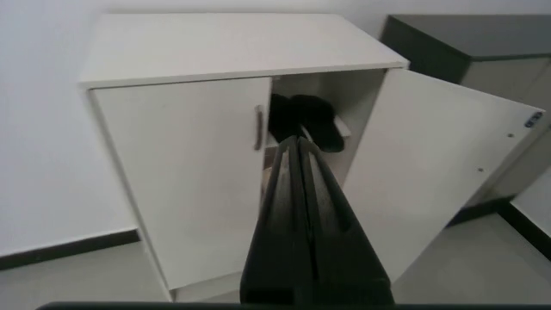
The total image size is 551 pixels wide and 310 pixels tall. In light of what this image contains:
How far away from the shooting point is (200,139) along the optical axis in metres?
0.440

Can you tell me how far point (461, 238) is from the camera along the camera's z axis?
124.2cm

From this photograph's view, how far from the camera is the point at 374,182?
0.660 m

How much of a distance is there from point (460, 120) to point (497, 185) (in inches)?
32.38

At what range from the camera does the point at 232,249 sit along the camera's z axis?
2.339 ft

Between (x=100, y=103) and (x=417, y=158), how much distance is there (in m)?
0.557

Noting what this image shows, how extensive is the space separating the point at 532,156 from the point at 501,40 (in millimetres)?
608

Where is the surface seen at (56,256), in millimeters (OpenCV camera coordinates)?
(-705, 316, 913)

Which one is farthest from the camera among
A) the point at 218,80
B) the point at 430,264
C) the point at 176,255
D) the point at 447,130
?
the point at 430,264

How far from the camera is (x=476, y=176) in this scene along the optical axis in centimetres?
55.5

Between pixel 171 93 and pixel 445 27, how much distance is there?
64.5 centimetres

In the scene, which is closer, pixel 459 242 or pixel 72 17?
pixel 72 17

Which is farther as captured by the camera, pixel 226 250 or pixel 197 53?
pixel 226 250

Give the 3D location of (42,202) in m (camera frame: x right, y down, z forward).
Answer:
(-0.634, 0.122, 0.772)

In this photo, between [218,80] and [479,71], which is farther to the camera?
[479,71]

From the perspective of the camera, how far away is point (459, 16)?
2.477 feet

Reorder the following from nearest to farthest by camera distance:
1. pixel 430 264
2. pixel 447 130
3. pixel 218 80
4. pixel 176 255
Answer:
1. pixel 218 80
2. pixel 447 130
3. pixel 176 255
4. pixel 430 264

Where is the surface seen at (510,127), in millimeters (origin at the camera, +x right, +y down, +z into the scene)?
(389, -52, 466)

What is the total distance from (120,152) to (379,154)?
48.8 cm

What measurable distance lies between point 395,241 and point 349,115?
0.391 metres

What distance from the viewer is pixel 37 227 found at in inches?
32.47

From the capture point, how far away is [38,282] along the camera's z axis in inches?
34.70

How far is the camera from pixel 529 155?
0.982m
